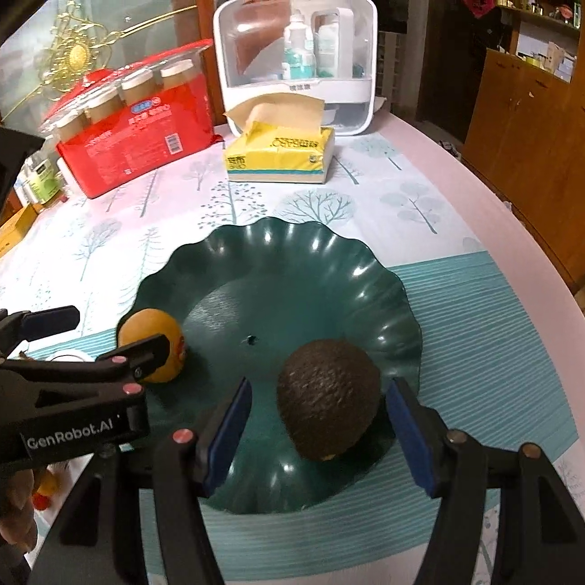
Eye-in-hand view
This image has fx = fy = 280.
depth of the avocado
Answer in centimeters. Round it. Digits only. 13
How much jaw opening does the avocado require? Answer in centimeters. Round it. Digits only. 6
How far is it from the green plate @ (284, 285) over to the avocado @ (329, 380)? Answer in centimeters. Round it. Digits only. 12
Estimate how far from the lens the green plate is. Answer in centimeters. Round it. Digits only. 23
